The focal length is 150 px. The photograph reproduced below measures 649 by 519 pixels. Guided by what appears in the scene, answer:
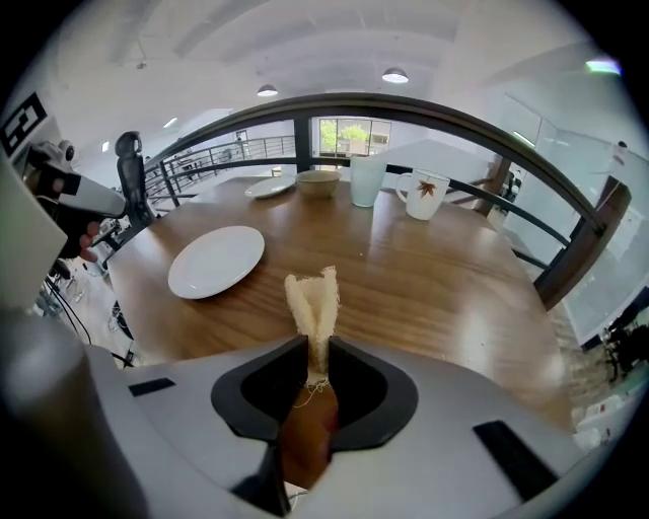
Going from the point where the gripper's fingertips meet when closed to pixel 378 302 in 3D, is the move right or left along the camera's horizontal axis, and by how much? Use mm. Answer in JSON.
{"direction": "right", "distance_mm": 65}

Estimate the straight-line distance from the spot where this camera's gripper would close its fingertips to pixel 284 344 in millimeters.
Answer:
24

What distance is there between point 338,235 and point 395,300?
0.136 meters

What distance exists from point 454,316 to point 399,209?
26.5 cm

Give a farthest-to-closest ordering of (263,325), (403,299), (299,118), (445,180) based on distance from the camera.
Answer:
(299,118) → (445,180) → (403,299) → (263,325)

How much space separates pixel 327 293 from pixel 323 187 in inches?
11.02

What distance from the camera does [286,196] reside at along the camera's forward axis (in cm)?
38.1

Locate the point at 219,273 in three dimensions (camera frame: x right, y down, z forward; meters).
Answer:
(-0.140, 0.016, 0.183)

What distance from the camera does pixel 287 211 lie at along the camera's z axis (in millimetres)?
313

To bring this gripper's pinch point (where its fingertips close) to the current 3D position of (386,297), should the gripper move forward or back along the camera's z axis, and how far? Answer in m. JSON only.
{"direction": "forward", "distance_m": 0.055}

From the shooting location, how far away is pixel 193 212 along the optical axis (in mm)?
348

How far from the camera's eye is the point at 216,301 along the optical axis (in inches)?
6.13

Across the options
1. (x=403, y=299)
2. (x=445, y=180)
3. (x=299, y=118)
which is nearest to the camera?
(x=403, y=299)

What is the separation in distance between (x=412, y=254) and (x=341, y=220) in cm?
14.0

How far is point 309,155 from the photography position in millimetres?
518

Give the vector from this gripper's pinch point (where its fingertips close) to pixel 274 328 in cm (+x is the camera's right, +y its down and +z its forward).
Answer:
(-4.1, 1.2, 3.1)

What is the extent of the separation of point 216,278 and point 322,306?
15.0 cm

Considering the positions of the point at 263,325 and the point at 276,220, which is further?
the point at 276,220

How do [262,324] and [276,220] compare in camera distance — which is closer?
[262,324]

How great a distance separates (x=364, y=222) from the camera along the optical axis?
10.97 inches

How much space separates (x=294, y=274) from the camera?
0.615 feet

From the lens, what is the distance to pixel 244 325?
0.138m

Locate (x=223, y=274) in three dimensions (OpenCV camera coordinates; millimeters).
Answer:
(-132, 17, 181)

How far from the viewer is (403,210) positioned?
0.323 meters

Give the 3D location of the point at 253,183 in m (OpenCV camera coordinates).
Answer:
(-0.253, -0.274, 0.487)

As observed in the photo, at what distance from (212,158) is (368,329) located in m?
4.432

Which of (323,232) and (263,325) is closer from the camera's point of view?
(263,325)
